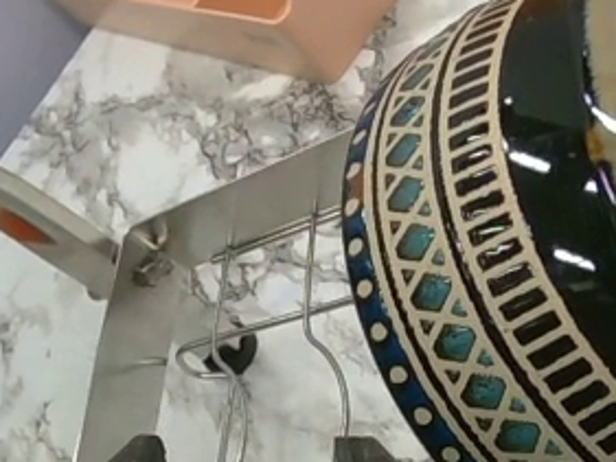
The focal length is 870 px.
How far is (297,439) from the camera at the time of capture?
0.305 metres

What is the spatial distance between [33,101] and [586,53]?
60.0cm

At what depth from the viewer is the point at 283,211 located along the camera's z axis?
0.288 metres

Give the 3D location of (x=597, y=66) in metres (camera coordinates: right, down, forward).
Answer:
(0.038, -0.021, 0.117)

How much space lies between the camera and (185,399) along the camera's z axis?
35.5cm

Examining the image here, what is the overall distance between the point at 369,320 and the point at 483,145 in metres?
0.032

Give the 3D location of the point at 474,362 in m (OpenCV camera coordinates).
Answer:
(0.024, 0.019, 0.122)

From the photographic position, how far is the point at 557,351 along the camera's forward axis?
0.115 metres

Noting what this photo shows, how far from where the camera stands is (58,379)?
423 millimetres

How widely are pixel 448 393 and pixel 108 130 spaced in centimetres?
44.1

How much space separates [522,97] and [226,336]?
0.760ft

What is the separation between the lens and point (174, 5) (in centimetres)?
46.7

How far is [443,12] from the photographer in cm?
39.1

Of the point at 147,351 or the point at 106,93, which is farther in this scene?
the point at 106,93

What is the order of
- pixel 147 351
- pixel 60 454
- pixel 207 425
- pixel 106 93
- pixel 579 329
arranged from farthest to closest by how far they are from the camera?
pixel 106 93, pixel 60 454, pixel 207 425, pixel 147 351, pixel 579 329

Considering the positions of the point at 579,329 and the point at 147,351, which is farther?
the point at 147,351

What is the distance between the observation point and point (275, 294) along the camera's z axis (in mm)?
357

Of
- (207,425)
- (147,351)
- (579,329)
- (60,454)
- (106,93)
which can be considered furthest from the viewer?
(106,93)

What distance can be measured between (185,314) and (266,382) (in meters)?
0.043

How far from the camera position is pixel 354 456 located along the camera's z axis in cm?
12.6

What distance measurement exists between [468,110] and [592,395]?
0.045 m

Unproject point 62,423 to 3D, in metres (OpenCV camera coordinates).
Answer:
(-0.117, 0.092, 0.400)

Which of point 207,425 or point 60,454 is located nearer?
point 207,425
